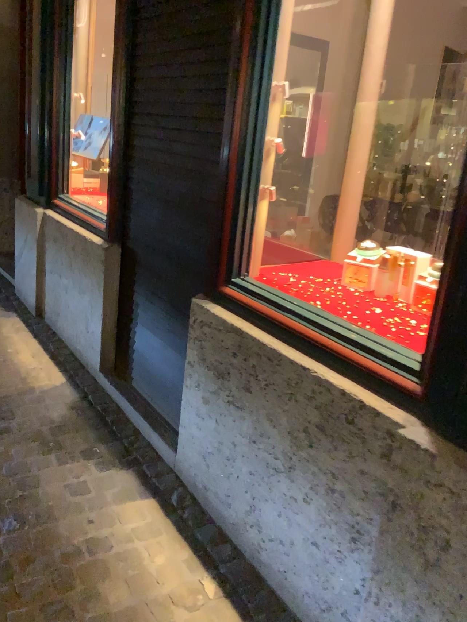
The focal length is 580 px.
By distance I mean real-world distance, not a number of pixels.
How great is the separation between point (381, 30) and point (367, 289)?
101cm

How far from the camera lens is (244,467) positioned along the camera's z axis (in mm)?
1945

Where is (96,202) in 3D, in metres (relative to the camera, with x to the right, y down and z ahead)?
(-0.84, -0.67, 3.55)

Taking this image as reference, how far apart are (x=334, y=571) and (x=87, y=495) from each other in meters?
1.01

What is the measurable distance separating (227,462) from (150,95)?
1588 millimetres

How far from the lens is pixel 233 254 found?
6.71ft

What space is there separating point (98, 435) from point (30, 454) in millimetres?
308

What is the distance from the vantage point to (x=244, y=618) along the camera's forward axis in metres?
1.72

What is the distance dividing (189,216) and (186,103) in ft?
1.45

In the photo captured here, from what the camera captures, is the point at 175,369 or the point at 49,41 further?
the point at 49,41

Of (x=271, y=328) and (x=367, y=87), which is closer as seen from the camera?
(x=271, y=328)

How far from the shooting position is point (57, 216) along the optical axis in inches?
133

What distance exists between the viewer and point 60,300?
3458 mm

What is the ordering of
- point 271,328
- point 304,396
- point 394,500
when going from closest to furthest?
point 394,500
point 304,396
point 271,328

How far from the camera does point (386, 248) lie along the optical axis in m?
2.04

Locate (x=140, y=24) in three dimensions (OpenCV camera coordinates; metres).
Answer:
(-0.41, -1.27, 2.54)

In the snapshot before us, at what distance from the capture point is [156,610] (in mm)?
1722

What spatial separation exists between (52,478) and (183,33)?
181 centimetres

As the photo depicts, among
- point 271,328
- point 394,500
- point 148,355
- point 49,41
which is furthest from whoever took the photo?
point 49,41

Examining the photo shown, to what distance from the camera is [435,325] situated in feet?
4.25

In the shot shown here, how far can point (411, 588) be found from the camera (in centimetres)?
131

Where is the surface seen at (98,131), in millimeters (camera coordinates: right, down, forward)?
(-830, -1109, 3559)

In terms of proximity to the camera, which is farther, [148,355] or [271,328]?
[148,355]
